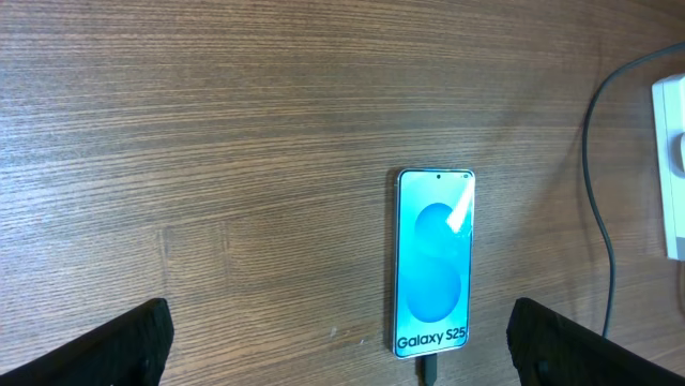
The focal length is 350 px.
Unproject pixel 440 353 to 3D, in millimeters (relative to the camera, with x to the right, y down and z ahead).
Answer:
(81, 132, 288)

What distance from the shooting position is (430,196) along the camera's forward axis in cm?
26.5

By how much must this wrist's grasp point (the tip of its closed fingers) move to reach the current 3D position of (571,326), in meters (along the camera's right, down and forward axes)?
(0.050, -0.005, -0.021)

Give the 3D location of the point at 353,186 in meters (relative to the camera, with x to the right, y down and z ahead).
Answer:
(0.008, -0.006, 0.252)

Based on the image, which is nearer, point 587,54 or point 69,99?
point 69,99

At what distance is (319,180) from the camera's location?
9.54 inches

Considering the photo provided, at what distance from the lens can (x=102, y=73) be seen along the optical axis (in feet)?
0.634

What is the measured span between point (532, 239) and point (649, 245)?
0.598 ft

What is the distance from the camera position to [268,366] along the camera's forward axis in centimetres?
23.6

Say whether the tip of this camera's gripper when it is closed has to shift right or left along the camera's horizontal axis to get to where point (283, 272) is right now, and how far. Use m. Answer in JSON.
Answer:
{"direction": "left", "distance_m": 0.040}

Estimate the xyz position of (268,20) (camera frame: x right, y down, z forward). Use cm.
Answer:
(-4.9, -11.3, 22.4)

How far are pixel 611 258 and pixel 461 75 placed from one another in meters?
0.246

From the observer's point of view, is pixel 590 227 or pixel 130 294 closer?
pixel 130 294

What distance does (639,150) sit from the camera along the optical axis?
37.0cm

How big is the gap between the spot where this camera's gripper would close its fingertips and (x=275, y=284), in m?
0.149

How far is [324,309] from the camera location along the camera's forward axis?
0.249 m

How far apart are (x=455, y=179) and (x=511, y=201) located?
0.238 ft

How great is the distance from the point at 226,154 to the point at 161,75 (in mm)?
59

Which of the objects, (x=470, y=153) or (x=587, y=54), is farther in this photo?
(x=587, y=54)

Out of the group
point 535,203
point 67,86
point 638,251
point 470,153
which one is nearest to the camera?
point 67,86

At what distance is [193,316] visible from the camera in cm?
21.7

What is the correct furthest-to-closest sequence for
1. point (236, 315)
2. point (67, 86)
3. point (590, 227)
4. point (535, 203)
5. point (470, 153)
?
1. point (590, 227)
2. point (535, 203)
3. point (470, 153)
4. point (236, 315)
5. point (67, 86)

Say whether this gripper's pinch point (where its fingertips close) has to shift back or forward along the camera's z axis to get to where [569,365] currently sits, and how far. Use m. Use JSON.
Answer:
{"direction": "back", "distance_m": 0.024}

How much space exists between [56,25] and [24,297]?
5.82 inches

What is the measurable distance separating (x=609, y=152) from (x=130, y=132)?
0.425 metres

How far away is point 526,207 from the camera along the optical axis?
314 mm

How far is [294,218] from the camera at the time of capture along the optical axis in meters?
0.237
